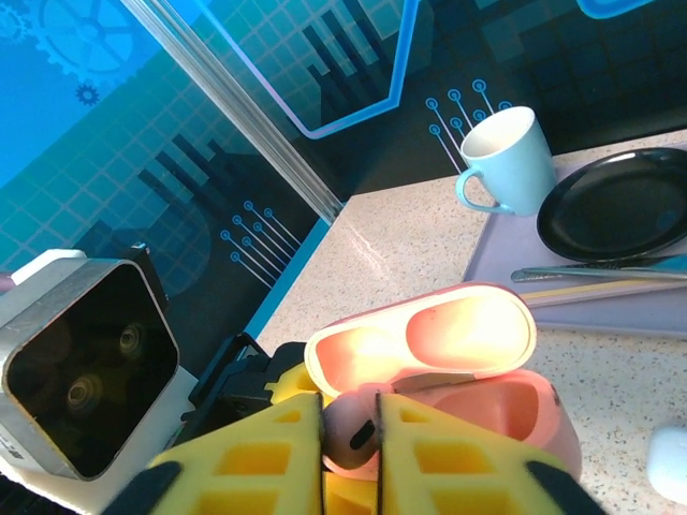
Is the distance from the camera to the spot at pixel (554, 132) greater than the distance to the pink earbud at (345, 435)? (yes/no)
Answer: yes
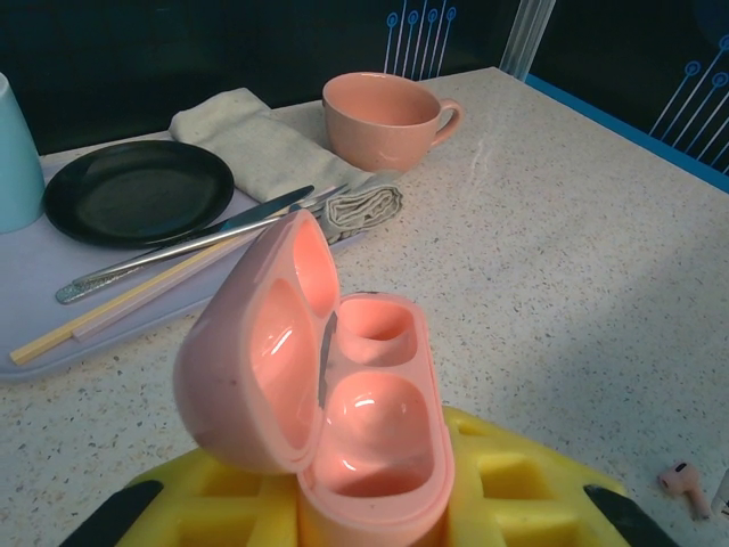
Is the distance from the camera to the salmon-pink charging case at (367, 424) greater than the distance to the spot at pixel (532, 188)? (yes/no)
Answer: no
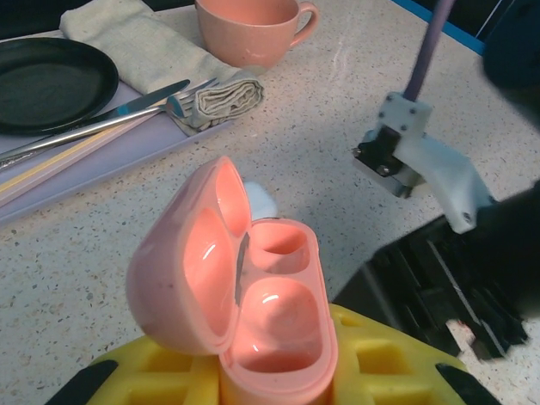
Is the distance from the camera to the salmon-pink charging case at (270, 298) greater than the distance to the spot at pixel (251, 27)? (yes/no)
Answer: no
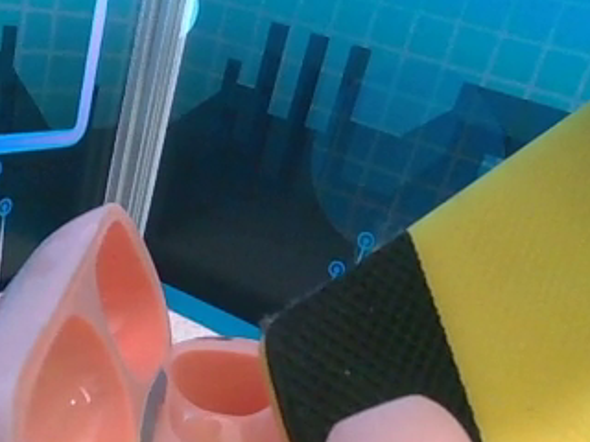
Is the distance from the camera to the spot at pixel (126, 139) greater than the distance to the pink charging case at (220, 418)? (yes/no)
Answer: yes
